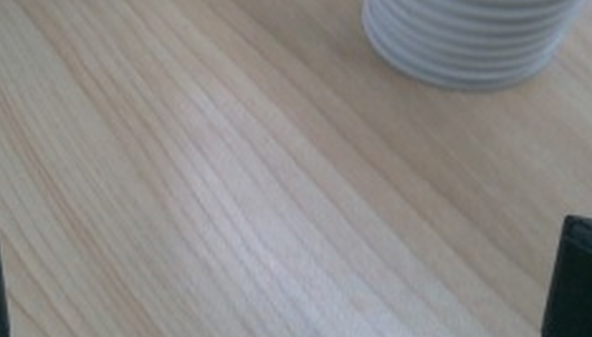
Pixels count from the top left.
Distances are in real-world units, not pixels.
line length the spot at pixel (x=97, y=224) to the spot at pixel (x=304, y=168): 6.9 cm.
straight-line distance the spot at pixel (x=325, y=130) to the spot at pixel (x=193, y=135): 4.5 cm.
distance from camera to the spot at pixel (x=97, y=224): 16.6 cm.
